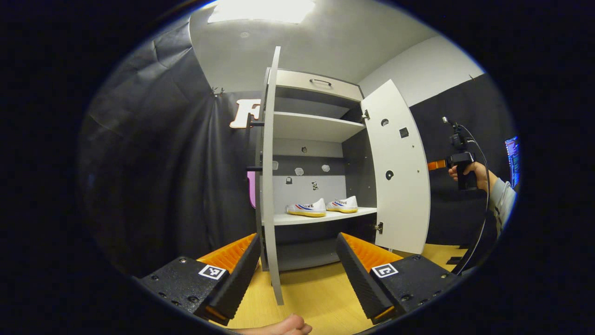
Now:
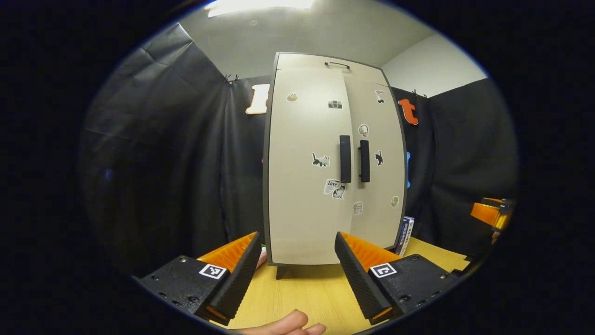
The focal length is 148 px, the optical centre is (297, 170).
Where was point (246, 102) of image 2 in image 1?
[230, 116]
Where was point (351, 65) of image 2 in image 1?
[333, 82]
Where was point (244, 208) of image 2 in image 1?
[227, 221]
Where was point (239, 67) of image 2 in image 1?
[225, 81]
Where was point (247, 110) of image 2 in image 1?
[231, 124]
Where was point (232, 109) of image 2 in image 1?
[216, 122]
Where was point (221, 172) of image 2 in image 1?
[204, 185]
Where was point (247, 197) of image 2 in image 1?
[230, 210]
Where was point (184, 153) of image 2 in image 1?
[171, 161]
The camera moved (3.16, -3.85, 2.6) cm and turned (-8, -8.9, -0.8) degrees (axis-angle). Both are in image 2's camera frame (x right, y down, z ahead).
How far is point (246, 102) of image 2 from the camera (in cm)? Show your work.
In image 1: (230, 116)
Lens distortion: too large to triangulate
Estimated depth ≈ 92.6 cm
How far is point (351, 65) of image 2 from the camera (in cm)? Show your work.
In image 1: (333, 82)
Lens distortion: too large to triangulate
Estimated depth ≈ 44.8 cm
